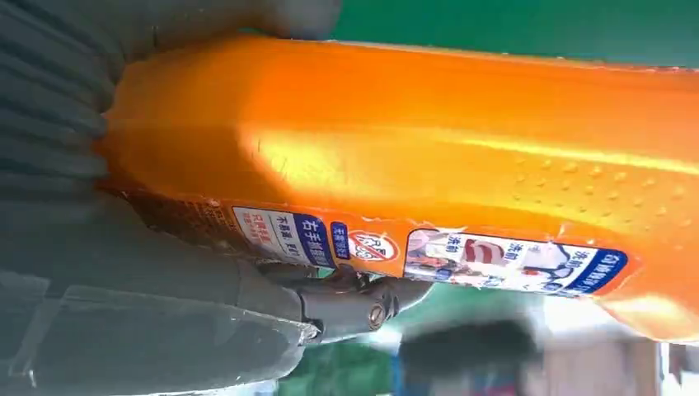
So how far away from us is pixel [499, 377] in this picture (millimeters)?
approximately 686 millimeters
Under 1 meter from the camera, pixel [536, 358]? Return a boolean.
true
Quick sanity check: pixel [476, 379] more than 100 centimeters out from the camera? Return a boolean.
false
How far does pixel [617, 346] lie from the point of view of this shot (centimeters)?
approximately 121.9 centimeters
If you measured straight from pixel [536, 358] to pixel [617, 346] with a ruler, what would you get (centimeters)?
approximately 81.6 centimeters
